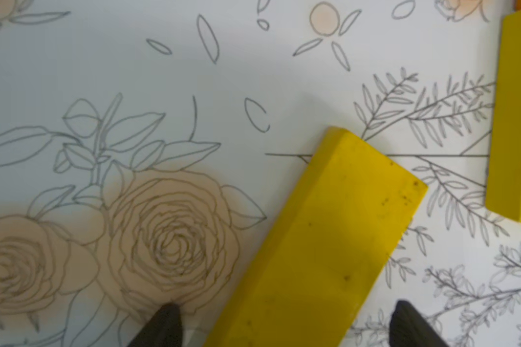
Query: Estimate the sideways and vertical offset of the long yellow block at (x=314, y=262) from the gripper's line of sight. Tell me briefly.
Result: Just 0.9 centimetres right and 1.9 centimetres up.
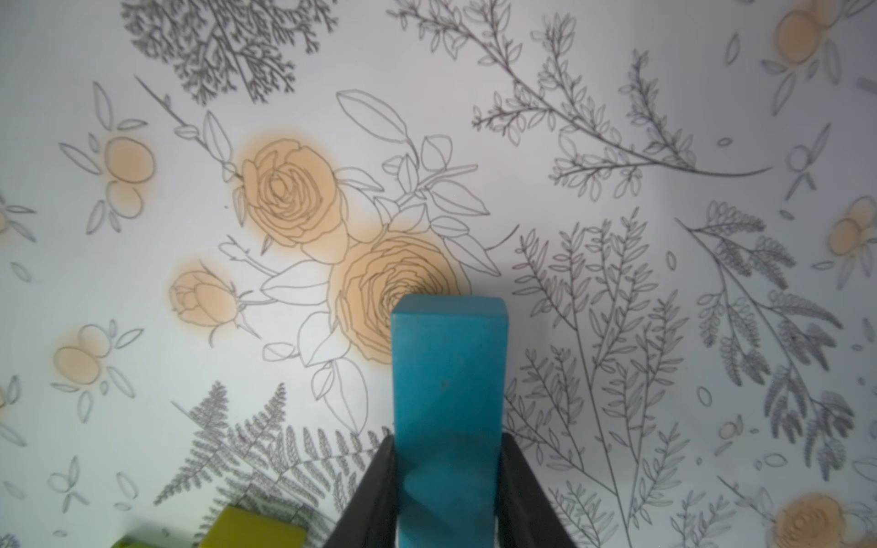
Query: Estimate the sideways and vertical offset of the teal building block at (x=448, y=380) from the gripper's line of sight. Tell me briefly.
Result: Just 0.1 centimetres right and 3.1 centimetres up.
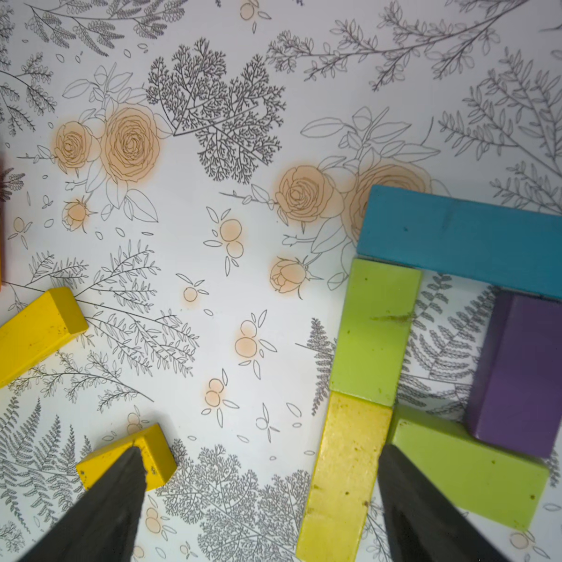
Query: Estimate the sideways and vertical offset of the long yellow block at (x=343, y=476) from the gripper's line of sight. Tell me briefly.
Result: Just 4.1 centimetres right and 5.9 centimetres down.
